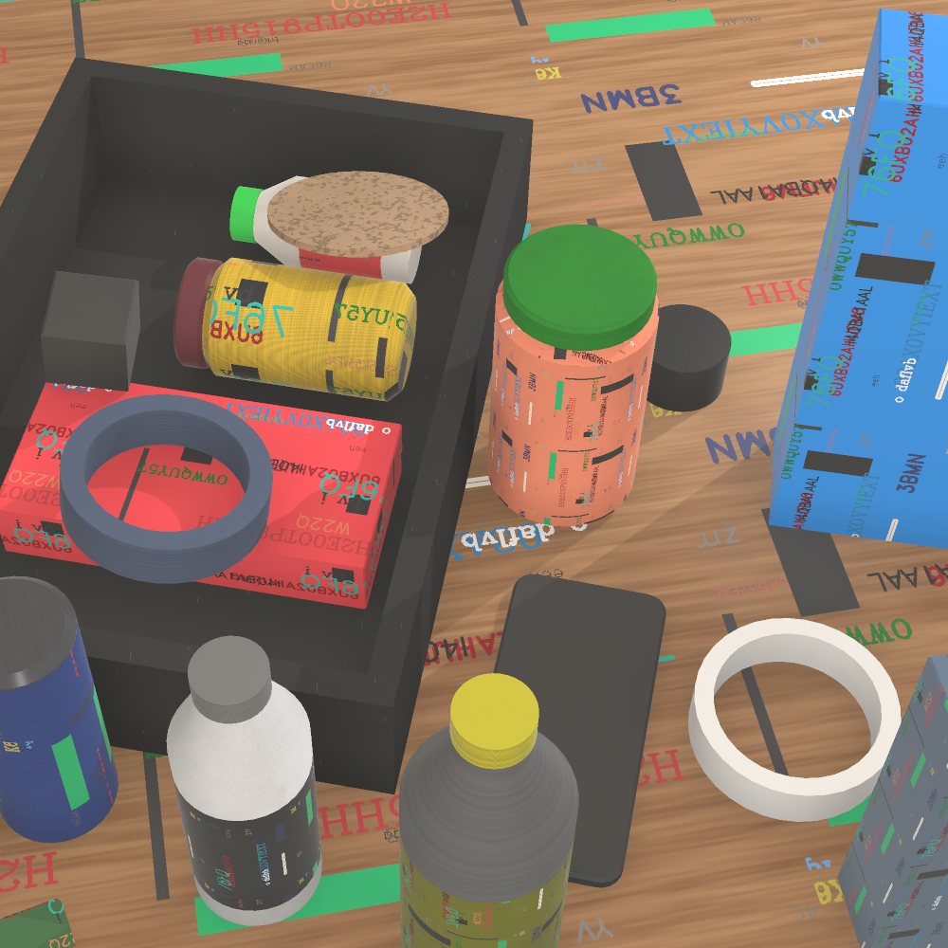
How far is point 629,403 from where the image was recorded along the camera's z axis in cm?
83.4

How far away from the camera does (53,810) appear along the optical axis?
0.756 metres

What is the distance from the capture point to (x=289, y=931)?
76.0cm

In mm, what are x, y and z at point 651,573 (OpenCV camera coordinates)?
(88, 49, 882)

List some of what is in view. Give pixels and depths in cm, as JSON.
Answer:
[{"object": "box", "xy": [194, 490], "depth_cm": 85.8}, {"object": "can", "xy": [49, 719], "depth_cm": 70.6}]

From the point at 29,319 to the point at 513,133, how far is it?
27.8cm

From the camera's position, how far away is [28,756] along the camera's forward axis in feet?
2.362

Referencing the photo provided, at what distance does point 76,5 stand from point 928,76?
2.113 feet

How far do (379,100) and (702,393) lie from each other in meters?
0.242

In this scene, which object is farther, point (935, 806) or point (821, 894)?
point (821, 894)

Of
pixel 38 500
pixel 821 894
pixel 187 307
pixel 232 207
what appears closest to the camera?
pixel 821 894

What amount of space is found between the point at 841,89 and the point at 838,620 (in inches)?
15.89

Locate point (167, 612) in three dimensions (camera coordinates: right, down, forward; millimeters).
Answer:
(-147, 67, 856)

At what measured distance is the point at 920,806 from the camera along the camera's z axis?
67.0cm

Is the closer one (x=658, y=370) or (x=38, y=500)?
(x=38, y=500)

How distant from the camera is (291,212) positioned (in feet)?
3.069

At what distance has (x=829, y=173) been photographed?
1.069 m

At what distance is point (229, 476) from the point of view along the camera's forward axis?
34.02 inches
